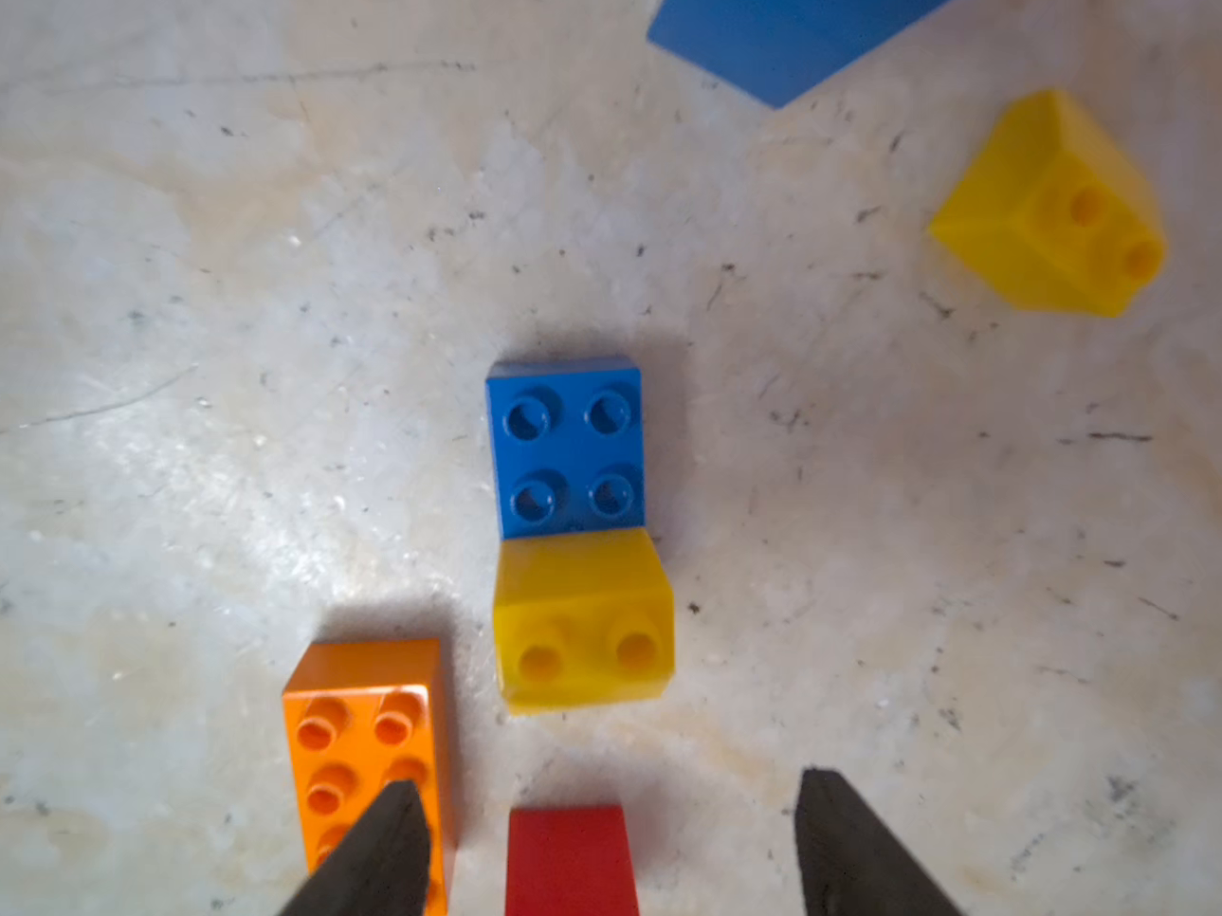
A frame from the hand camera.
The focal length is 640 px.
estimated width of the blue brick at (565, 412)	3.1 cm
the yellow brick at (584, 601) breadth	3.1 cm
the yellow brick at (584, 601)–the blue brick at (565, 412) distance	3.8 cm
